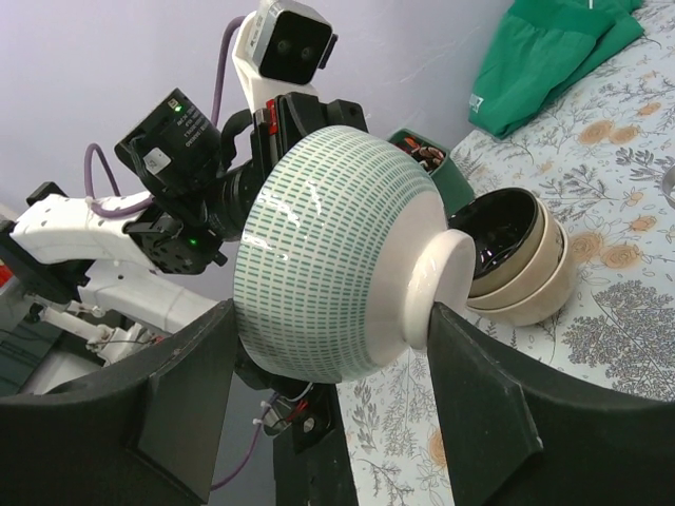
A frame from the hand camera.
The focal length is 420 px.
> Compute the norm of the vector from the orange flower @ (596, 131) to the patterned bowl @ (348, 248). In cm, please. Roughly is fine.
51
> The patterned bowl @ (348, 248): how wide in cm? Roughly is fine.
9
